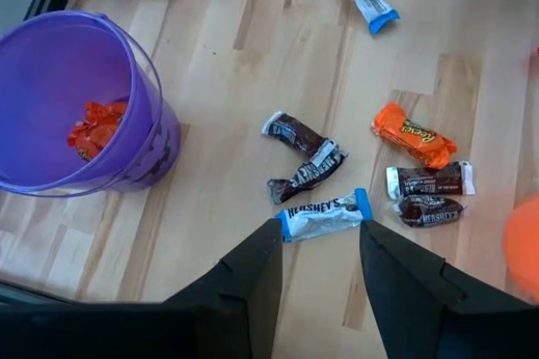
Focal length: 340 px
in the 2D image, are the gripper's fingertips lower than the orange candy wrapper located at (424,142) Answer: Yes.
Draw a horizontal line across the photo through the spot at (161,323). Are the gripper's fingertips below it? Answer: No.
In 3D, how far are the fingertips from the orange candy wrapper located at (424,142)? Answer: The orange candy wrapper located at (424,142) is 0.231 m away.
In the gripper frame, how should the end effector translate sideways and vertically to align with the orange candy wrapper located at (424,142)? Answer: The alignment correction needed for the orange candy wrapper located at (424,142) in the end effector's frame is 0.110 m right and 0.021 m down.
